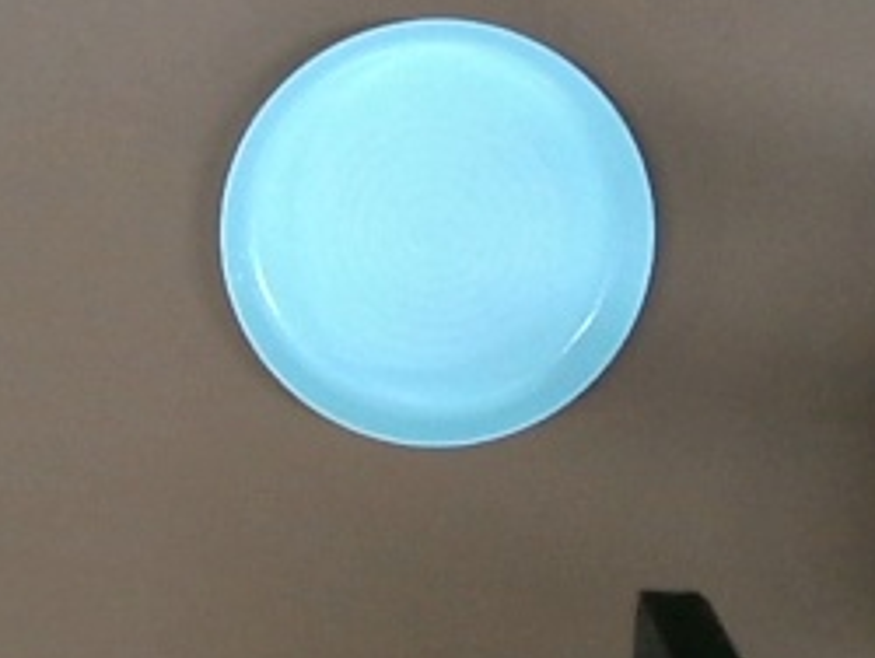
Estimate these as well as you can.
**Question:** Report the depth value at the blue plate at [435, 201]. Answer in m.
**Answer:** 0.594

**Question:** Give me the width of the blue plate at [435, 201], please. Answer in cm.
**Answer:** 18.6

